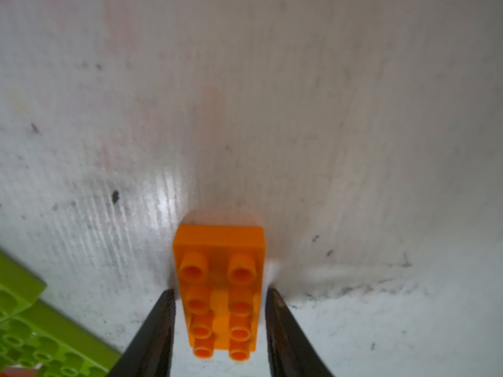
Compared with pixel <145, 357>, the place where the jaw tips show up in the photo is higher.
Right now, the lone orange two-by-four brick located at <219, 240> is 3.9 cm from the gripper tips.
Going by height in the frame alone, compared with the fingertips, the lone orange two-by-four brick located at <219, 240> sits higher.
